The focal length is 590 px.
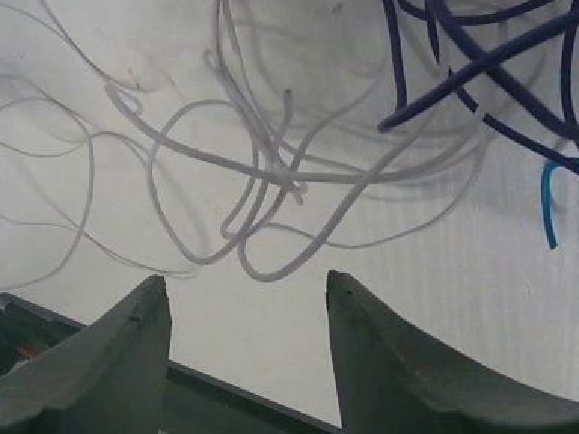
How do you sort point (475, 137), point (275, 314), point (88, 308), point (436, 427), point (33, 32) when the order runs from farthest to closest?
1. point (88, 308)
2. point (275, 314)
3. point (33, 32)
4. point (475, 137)
5. point (436, 427)

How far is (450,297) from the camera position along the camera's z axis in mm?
204

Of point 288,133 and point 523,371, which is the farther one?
point 523,371

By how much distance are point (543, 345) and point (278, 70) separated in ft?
0.413

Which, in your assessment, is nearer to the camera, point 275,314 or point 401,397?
point 401,397

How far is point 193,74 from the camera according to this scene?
7.30 inches

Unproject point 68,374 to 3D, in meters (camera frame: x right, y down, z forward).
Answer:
(-0.032, 0.023, 0.082)

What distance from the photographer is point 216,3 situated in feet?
0.529

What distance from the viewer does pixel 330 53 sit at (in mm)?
155

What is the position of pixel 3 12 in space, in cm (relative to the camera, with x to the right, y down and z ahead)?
(-10.7, -7.6, 21.0)

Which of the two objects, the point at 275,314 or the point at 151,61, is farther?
the point at 275,314

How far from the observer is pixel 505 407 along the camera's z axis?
6.7 centimetres

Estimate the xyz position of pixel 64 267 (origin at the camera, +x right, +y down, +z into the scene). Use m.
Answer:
(-0.149, 0.033, 0.375)

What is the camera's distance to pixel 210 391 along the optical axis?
1.340 ft

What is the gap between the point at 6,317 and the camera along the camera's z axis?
534 mm

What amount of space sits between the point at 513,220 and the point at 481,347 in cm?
6.9

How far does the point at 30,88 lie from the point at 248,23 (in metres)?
0.124

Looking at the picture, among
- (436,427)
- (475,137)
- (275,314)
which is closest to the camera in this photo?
(436,427)

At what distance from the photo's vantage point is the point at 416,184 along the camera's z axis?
174 millimetres

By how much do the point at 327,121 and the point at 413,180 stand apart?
30 millimetres

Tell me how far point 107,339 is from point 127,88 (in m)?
0.132

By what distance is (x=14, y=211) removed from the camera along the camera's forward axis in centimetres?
34.6

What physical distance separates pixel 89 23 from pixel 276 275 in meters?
0.123
